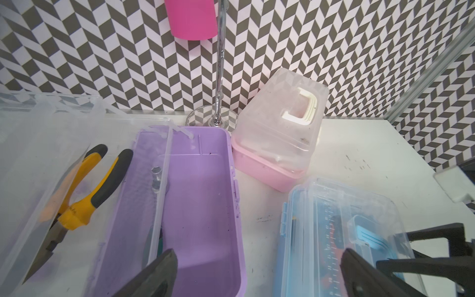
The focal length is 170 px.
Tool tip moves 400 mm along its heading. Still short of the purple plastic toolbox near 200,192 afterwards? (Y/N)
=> N
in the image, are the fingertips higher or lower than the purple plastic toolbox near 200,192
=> Lower
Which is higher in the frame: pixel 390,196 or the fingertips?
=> Pixel 390,196
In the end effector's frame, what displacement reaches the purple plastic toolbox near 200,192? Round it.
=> Left 9 cm; down 12 cm; forward 20 cm
